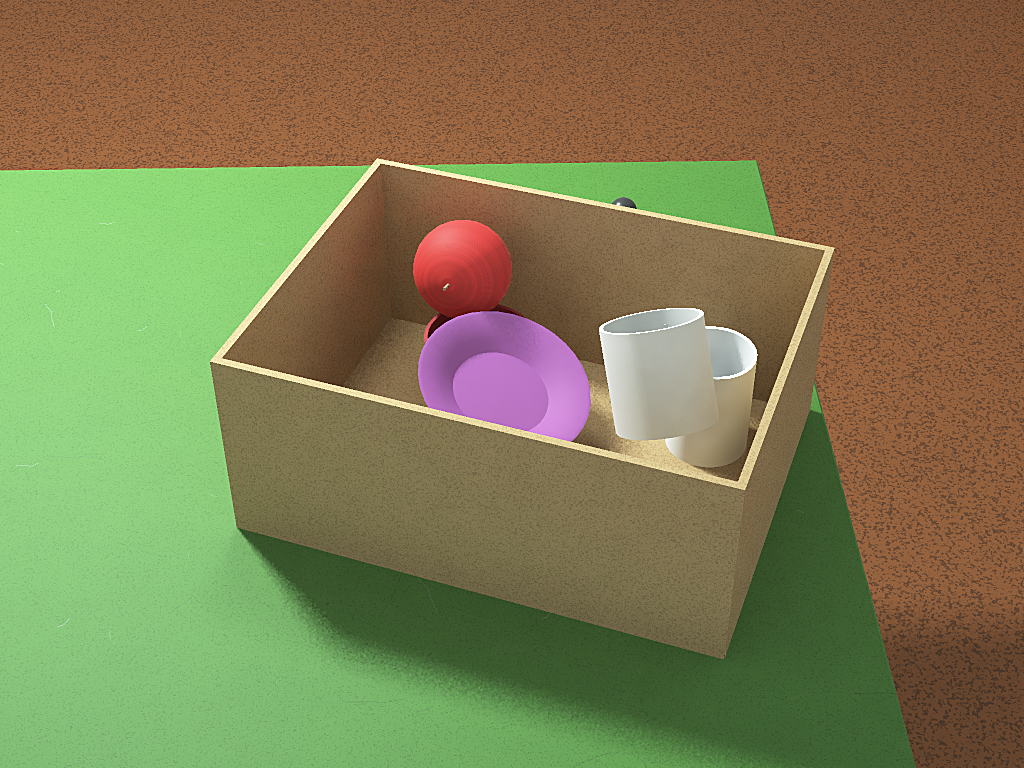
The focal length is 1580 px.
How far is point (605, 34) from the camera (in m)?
3.245
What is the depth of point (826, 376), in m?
2.384
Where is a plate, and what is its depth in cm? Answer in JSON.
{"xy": [505, 374], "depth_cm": 127.6}
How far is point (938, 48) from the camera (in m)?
3.192
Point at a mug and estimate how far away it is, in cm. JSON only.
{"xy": [659, 374], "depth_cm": 115.2}
